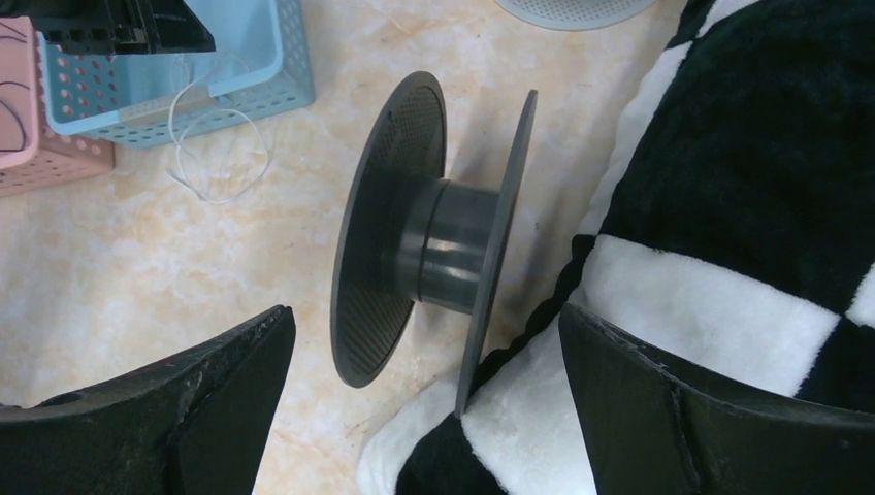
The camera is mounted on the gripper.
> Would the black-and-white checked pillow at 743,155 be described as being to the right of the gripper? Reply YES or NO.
YES.
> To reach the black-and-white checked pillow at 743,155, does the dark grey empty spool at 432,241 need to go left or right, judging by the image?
Right.
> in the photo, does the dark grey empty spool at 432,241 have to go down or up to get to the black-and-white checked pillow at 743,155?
Up.
